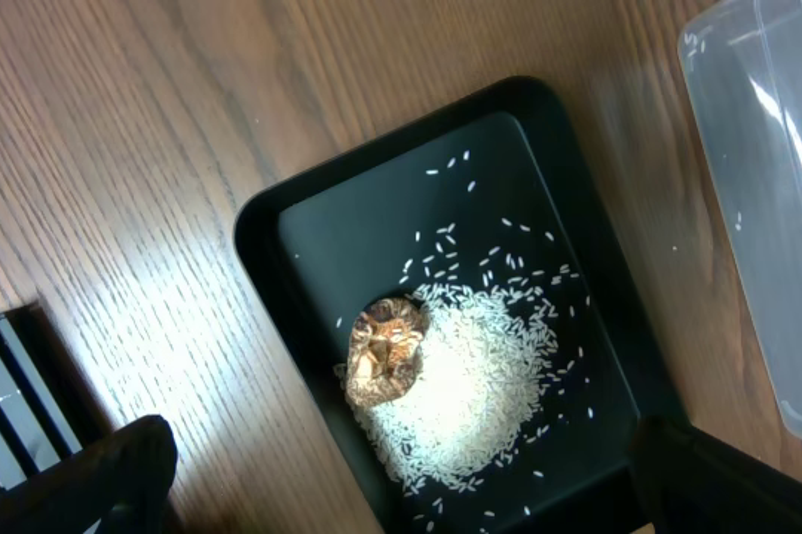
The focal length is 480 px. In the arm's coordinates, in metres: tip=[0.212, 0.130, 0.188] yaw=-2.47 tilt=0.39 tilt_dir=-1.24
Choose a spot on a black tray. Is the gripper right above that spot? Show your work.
Black tray: at (328, 227)
Going straight down, the gripper lands at: (355, 294)
Error right in the image ≈ -0.015 m
Error up in the image ≈ 0.040 m
Image right, in the arm's axes = (cos(yaw), sin(yaw)) = (cos(-2.47), sin(-2.47)) = (-0.783, -0.622)
Image up, in the arm's axes = (-sin(yaw), cos(yaw)) = (0.622, -0.783)
Move = error right × image right + error up × image up = -0.015 × (-0.783, -0.622) + 0.040 × (0.622, -0.783) = (0.037, -0.022) m
New position = tip + move = (0.212, 0.130) + (0.037, -0.022) = (0.249, 0.108) m
Length of the move = √(0.037² + (-0.022)²) = 0.043 m
Lined up (within 0.02 m)? 0.043 ≥ 0.02, so no
